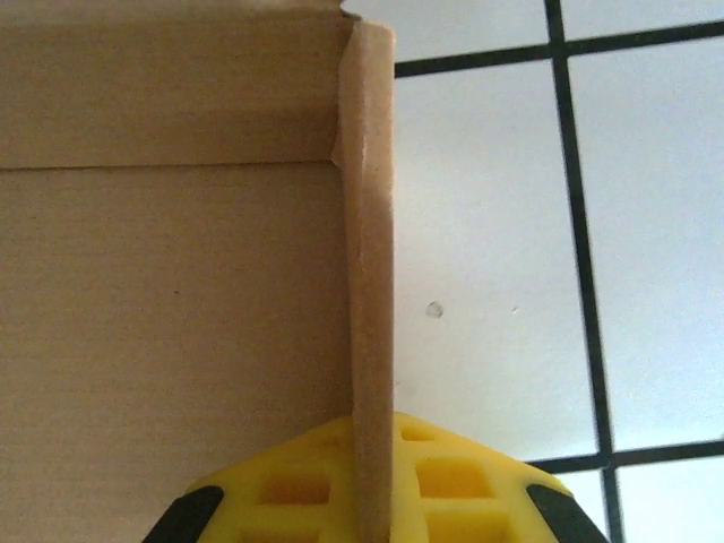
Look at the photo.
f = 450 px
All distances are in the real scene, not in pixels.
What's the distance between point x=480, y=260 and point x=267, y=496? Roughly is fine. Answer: 7 centimetres
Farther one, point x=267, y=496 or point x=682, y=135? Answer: Point x=682, y=135
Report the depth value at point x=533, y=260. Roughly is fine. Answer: 11 centimetres
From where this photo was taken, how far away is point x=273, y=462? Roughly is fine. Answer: 7 centimetres
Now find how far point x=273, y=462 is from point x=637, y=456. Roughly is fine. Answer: 9 centimetres
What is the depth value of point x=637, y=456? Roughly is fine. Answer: 11 centimetres
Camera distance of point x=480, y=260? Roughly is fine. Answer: 11 centimetres
